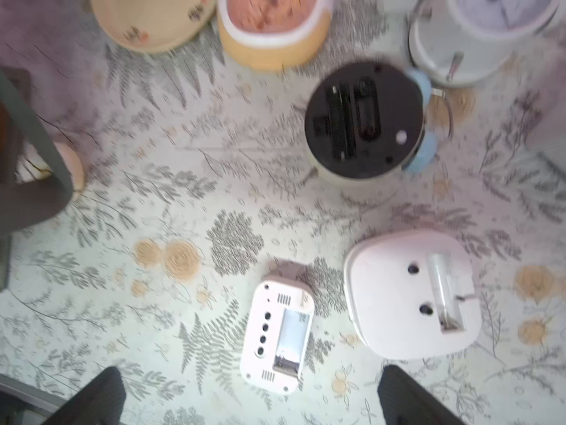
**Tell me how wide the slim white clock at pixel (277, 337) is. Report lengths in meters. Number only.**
0.057

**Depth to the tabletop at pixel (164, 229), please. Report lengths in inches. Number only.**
11.2

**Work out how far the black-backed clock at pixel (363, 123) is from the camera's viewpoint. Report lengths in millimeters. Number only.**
201

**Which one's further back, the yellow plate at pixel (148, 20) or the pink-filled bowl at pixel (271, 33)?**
yellow plate

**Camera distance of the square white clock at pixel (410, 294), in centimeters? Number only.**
20.7

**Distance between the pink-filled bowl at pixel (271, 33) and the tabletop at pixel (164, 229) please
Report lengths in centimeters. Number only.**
20.1

